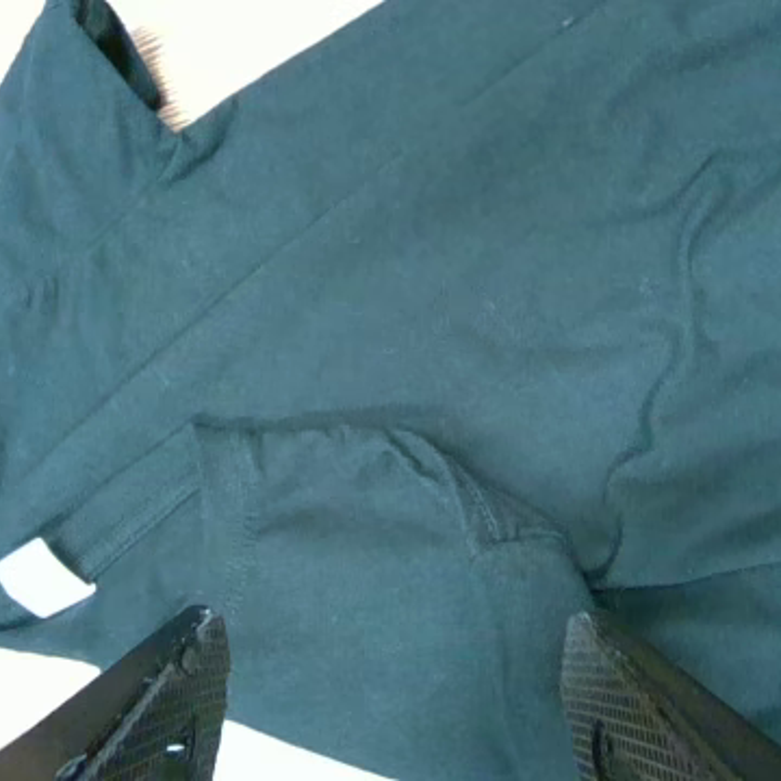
> is the gripper left of the tag?
A) No
B) Yes
A
> The dark fabric at [638, 257] stays where it is. Does the tag need to be moved left or right to reach it?
A) right
B) left
A
